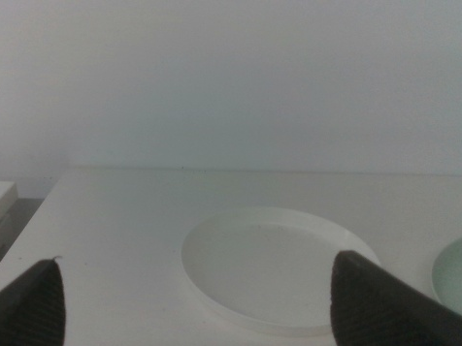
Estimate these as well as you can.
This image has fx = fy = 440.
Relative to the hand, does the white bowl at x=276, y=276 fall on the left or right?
right

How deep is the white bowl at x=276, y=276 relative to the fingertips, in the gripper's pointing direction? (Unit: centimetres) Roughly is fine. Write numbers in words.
twenty-five centimetres

